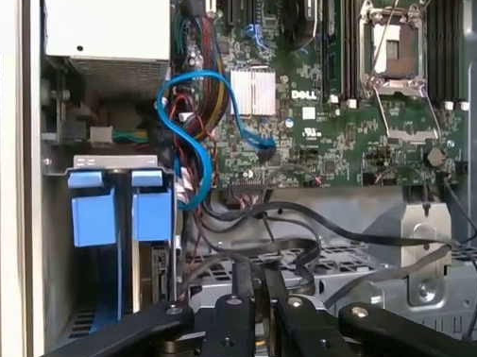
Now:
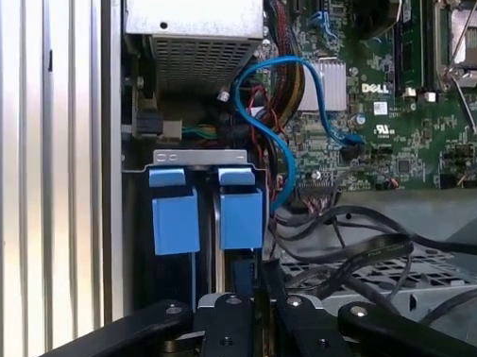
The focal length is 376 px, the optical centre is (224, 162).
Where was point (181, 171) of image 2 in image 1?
[98, 174]
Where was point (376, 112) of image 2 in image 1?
[304, 117]
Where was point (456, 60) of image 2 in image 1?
[377, 70]
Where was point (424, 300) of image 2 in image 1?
[331, 285]
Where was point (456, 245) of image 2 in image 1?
[367, 236]
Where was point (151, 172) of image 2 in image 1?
[71, 175]
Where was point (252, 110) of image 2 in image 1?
[183, 115]
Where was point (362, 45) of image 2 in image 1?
[292, 55]
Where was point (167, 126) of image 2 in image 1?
[96, 131]
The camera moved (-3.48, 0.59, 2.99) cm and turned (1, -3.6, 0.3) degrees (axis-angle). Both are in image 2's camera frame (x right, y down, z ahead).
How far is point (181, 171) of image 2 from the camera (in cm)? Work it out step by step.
In image 1: (98, 174)
Lens distortion: small
Corrected for the turn = (98, 174) rotated by (-1, 3.6, -0.3) degrees = (124, 181)
Shift in x = 124 - 181 = -57 px
Pixels from centre = 124 - 224 = -100 px
Depth = (focal length · move right - pixels from centre · move ahead) / shift = (376 · (-3.48) - (-100) · 2.99) / (-57) = (-1308.48 - (-299)) / (-57) = -1009.48 / (-57) = 17.7 cm
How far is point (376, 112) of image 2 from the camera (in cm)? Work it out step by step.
In image 1: (304, 117)
Lens distortion: small
Corrected for the turn = (304, 117) rotated by (-1, 3.6, -0.3) degrees = (329, 123)
Shift in x = 329 - 376 = -47 px
Pixels from centre = 329 - 224 = 105 px
Depth = (focal length · move right - pixels from centre · move ahead) / shift = (376 · (-3.48) - 105 · 2.99) / (-47) = (-1308.48 - 313.95) / (-47) = -1622.43 / (-47) = 34.5 cm
